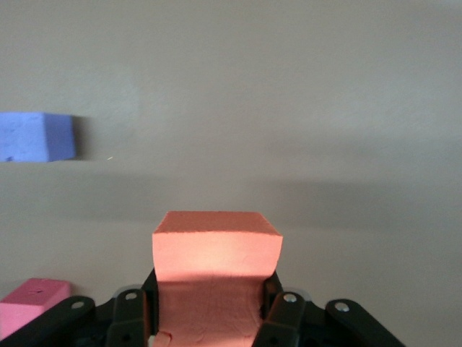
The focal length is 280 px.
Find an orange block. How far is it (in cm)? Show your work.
Location: (215, 258)
Edge pixels: (157, 279), (264, 279)
Span in pixels = 264 - 157 = 107 px
Physical span ≈ 4.9 cm
Depth = focal length · physical span / span in pixels = 280 · 4.9 / 107 = 12.8 cm
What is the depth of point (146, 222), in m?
0.407
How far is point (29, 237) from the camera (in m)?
0.412
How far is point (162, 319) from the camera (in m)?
0.127
